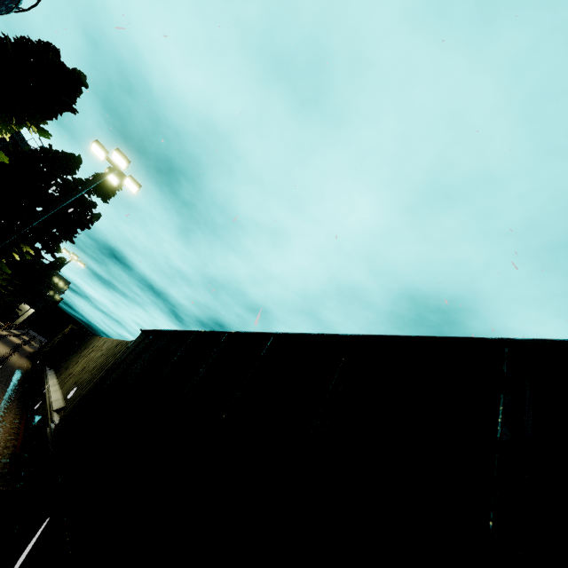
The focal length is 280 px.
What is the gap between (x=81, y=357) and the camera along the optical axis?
1315 cm

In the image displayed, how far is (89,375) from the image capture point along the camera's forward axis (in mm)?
9531

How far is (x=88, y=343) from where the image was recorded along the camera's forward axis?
1512 centimetres

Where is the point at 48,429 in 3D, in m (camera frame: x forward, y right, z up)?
(6.82, -5.66, -3.48)

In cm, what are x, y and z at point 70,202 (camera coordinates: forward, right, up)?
(2738, -2057, 783)

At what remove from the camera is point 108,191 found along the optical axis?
28.9 metres

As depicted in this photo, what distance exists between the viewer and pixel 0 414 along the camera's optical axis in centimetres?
1080

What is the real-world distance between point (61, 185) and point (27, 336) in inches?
2519

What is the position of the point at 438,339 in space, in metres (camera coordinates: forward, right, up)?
(2.04, 1.12, -0.40)

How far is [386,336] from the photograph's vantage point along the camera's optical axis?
2357mm

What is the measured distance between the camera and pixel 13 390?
15250 millimetres

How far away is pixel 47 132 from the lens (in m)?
9.88

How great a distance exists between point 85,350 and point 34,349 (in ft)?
155

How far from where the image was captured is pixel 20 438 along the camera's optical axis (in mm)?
9367

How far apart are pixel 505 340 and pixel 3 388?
20.7 meters
